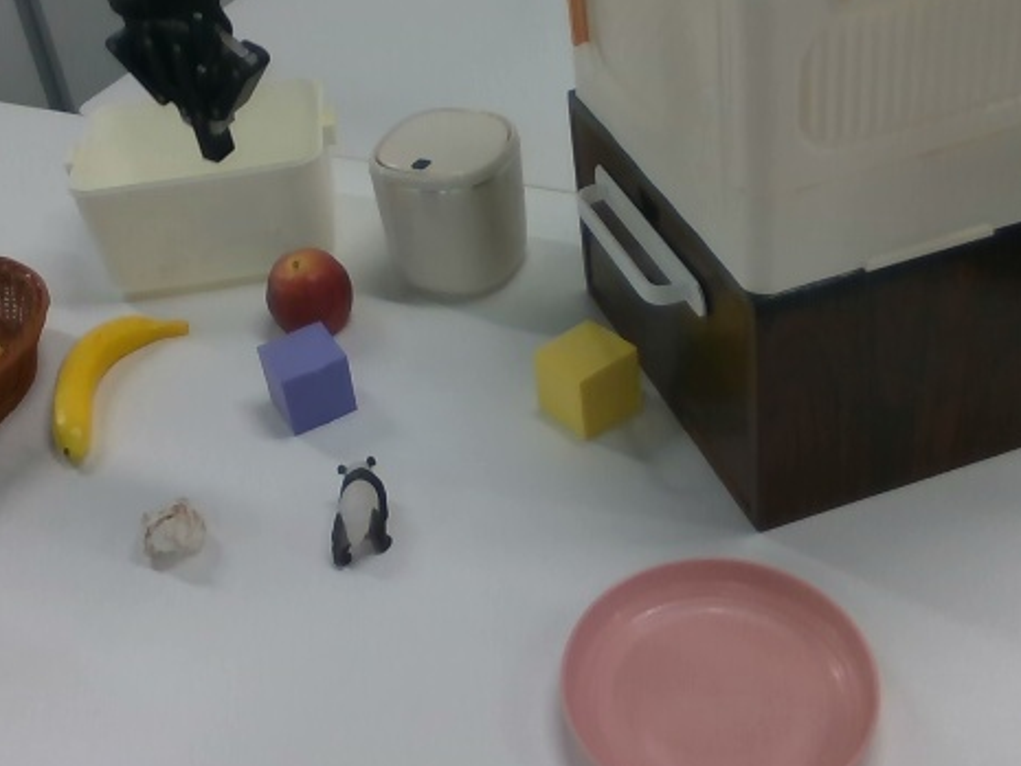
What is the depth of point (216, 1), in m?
0.859
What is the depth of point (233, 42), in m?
0.869
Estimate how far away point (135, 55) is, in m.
0.918
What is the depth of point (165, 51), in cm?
89.3
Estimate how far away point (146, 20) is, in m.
0.844
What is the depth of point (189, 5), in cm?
84.4
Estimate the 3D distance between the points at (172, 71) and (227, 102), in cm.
4.6
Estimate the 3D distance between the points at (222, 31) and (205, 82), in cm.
4.5
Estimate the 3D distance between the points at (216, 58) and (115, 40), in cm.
8.6
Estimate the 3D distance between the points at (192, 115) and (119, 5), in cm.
10.7
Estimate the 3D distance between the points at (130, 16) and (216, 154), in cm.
12.8
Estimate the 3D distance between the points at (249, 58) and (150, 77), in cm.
9.4
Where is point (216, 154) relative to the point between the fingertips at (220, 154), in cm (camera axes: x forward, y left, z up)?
-1.4, 0.0, -0.1
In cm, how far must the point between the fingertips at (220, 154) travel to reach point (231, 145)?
1.7
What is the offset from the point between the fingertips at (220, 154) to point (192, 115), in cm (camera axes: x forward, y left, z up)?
-2.3, 1.6, 2.6
